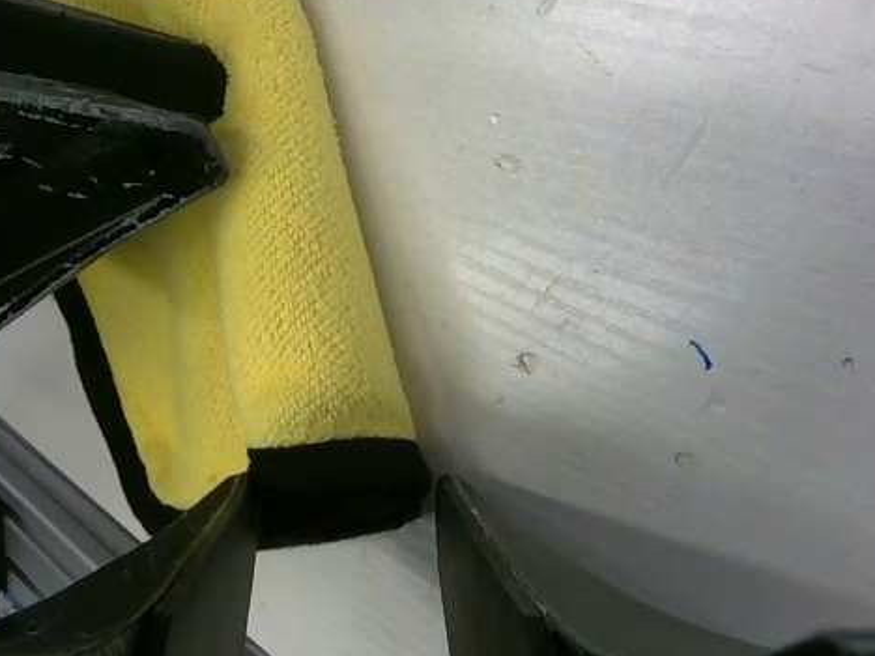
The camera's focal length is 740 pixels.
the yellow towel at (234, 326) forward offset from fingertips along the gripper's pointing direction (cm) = 2.8
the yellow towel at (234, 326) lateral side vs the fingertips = left
